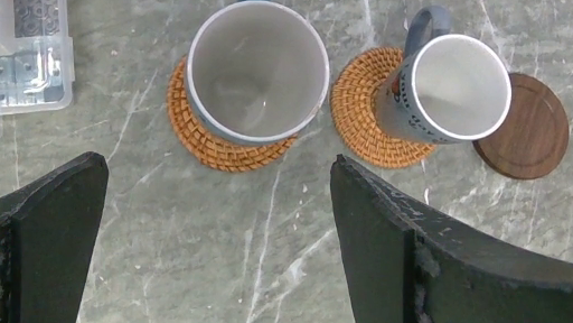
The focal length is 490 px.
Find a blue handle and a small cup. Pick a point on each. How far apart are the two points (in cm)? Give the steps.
Blue handle: at (433, 17), depth: about 33.1 cm
Small cup: at (443, 95), depth: about 35.7 cm
Difference across the image: about 5.6 cm
Depth difference = 35.7 - 33.1 = 2.6 cm
Total distance = sqrt(difference across the image^2 + depth difference^2) = sqrt(5.6^2 + 2.6^2) = 6.2 cm
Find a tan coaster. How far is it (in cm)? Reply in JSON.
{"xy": [377, 147], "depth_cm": 38.5}
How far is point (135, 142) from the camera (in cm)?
36.5
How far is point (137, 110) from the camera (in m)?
0.370
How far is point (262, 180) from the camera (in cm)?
37.3
